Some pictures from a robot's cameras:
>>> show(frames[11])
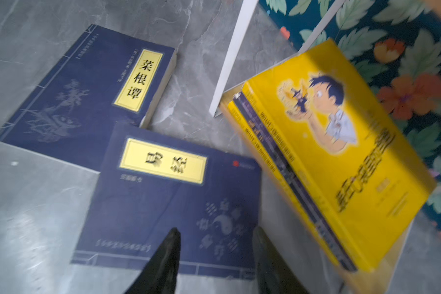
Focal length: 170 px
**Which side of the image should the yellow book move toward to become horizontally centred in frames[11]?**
Left

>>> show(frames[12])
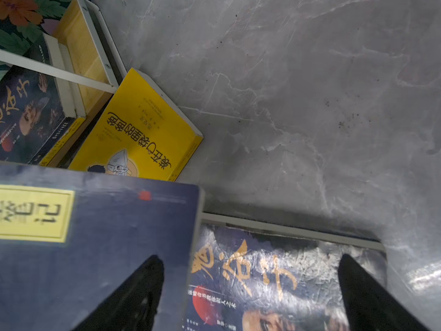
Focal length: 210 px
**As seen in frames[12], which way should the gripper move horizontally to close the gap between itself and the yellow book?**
Left

